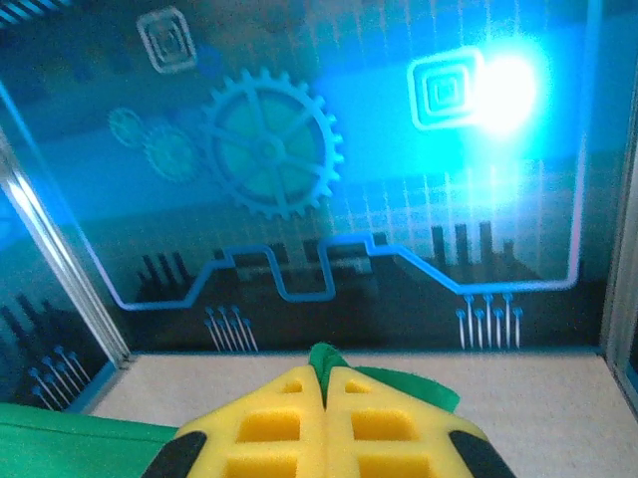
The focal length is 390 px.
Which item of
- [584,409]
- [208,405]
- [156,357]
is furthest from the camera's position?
[156,357]

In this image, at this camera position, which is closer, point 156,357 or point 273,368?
point 273,368

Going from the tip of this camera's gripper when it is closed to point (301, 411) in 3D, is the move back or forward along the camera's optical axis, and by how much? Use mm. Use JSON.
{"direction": "back", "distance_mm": 23}

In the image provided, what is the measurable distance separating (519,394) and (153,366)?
2.830 ft

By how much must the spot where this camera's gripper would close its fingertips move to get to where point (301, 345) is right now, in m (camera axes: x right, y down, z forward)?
(-0.048, 0.217, 0.868)

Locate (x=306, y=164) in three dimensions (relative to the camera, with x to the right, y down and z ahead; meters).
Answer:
(-0.026, -0.147, 0.736)

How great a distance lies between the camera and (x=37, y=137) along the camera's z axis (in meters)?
0.83

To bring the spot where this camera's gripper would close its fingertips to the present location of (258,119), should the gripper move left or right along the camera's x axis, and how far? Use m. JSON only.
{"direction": "left", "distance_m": 0.115}

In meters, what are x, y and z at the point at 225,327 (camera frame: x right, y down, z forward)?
(-0.240, 0.213, 0.987)

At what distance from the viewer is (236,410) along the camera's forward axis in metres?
0.07

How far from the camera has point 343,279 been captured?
2.761ft

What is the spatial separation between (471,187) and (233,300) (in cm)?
58.6

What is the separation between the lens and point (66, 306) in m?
0.98

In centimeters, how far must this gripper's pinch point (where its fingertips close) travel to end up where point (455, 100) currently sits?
63.1

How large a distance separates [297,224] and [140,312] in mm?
536

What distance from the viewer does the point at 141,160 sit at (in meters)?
0.81

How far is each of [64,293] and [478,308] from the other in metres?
0.99

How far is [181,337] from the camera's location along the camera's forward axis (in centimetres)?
104.1

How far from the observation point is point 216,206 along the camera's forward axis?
2.700 ft

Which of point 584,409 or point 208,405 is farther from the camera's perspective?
point 208,405

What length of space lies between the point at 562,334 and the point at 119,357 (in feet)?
3.67

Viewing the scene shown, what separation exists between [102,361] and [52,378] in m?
0.14

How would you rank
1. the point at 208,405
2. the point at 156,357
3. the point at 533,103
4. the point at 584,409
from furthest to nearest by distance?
the point at 156,357
the point at 208,405
the point at 584,409
the point at 533,103

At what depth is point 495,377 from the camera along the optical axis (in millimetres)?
759

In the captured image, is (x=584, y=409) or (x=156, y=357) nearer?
(x=584, y=409)

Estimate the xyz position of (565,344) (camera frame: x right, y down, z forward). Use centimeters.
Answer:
(50.5, 20.8, 79.5)

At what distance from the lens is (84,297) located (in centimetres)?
101.2
